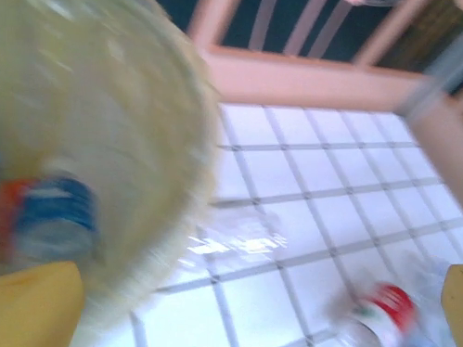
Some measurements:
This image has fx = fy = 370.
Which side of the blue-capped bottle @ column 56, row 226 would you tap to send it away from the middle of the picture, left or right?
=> right
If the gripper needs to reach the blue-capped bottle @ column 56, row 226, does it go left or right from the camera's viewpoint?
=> left
